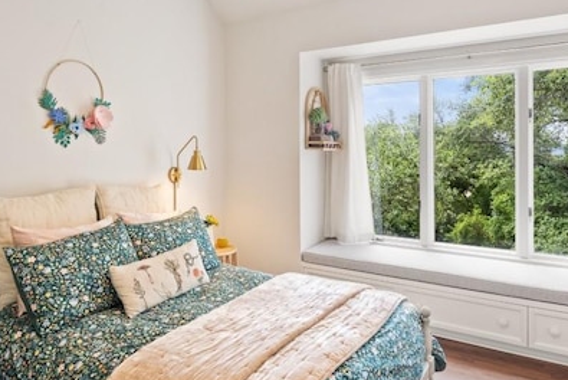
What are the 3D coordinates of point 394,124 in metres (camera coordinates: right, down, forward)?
(0.98, -0.59, 4.02)

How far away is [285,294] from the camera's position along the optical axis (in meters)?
2.41

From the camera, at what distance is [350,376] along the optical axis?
1.70 m

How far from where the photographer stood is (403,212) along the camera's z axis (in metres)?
4.06

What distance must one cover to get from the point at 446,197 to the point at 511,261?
668 millimetres

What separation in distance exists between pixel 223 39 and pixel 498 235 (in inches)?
112

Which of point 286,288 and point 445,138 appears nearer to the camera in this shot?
point 286,288

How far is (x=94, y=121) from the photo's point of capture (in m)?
2.84

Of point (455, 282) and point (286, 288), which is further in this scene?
point (455, 282)

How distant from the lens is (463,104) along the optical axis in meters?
3.73

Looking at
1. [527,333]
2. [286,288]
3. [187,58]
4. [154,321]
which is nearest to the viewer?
[154,321]

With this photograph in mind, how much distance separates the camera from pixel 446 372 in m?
2.88

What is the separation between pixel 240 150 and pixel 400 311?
2188 millimetres

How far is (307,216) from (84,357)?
2386 millimetres

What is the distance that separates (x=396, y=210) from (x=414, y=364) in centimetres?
207

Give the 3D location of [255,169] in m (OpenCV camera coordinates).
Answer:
(-0.26, -0.19, 3.97)

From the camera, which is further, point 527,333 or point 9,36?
point 527,333

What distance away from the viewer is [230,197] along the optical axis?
13.5 ft

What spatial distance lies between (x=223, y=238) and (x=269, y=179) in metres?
0.67

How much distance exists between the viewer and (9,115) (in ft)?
8.03

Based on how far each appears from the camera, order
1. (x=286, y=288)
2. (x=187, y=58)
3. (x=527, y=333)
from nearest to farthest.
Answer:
(x=286, y=288), (x=527, y=333), (x=187, y=58)

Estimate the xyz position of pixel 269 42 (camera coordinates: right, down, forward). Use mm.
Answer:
(-126, -1270, 3770)

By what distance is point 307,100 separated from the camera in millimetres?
3832
